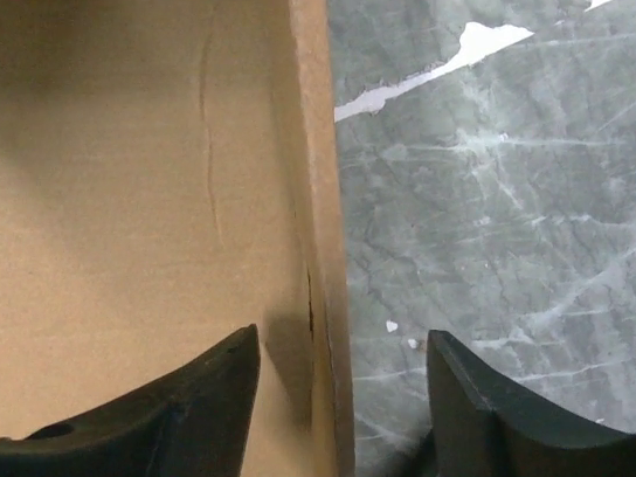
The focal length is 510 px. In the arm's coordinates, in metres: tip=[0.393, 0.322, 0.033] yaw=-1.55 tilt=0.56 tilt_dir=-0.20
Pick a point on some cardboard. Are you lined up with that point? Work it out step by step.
Cardboard: pixel (101, 198)
Spot straight below the gripper: (338, 314)
Gap right in the picture ≈ -0.067 m
Gap up in the picture ≈ 0.040 m
Picture right, in the arm's axes = (cos(yaw), sin(yaw)) = (cos(-1.55), sin(-1.55)) = (0.021, -1.000)
Picture up, in the arm's axes = (-sin(yaw), cos(yaw)) = (1.000, 0.021)
Move = gap right × picture right + gap up × picture up = -0.067 × (0.021, -1.000) + 0.040 × (1.000, 0.021) = (0.039, 0.068) m
Target = tip + move = (0.393, 0.322) + (0.039, 0.068) = (0.432, 0.390) m
Distance to move = √(0.039² + 0.068²) = 0.078 m
Lined up (within 0.02 m)? 0.078 ≥ 0.02, so no
